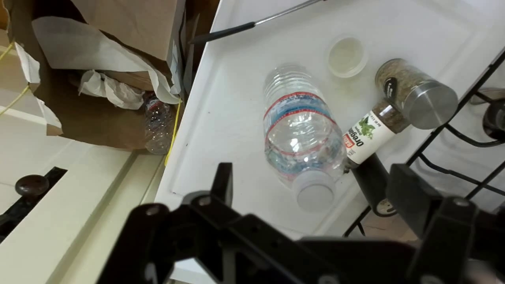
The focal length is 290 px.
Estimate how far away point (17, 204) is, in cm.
60.3
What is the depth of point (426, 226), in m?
0.12
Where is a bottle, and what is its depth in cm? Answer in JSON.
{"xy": [304, 145], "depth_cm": 20.7}
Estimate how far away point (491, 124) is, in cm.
44.7
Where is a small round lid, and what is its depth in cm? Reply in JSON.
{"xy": [313, 184], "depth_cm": 18.0}
